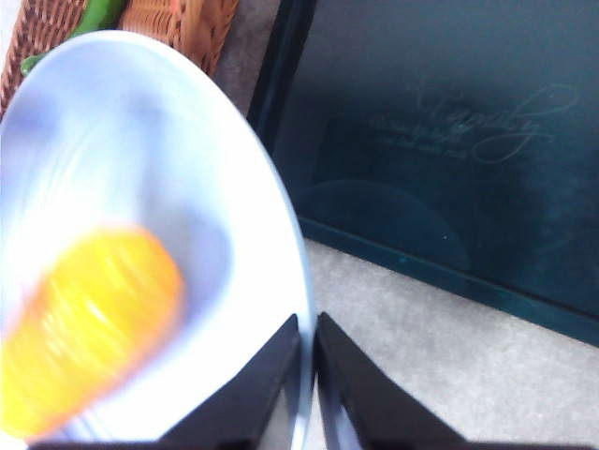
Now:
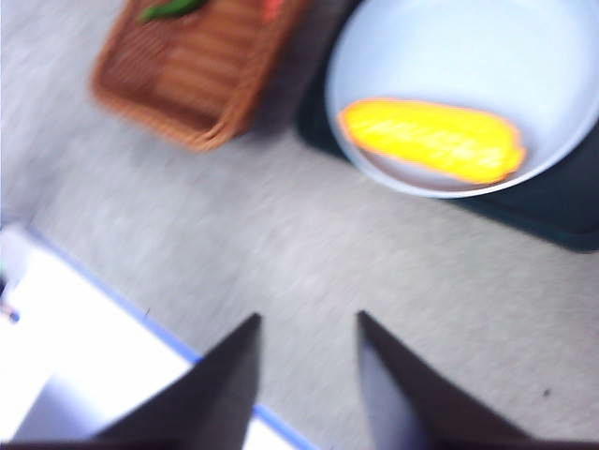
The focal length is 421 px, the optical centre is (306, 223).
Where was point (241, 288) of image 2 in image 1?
hidden
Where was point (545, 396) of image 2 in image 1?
out of view
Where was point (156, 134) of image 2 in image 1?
hidden
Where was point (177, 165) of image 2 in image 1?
hidden
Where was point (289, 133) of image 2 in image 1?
hidden
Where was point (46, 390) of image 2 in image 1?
out of view
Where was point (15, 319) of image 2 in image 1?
out of view
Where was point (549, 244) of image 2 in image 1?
out of view
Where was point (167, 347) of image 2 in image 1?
out of view
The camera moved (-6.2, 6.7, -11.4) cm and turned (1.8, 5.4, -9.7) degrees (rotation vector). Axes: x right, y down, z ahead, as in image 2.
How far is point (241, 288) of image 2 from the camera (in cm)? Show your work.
Match in image 1: hidden, so can't triangulate
Depth by eye ~ 38.5 cm
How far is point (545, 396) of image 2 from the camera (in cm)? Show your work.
Match in image 1: out of view, so can't triangulate
Depth by eye ~ 27.8 cm
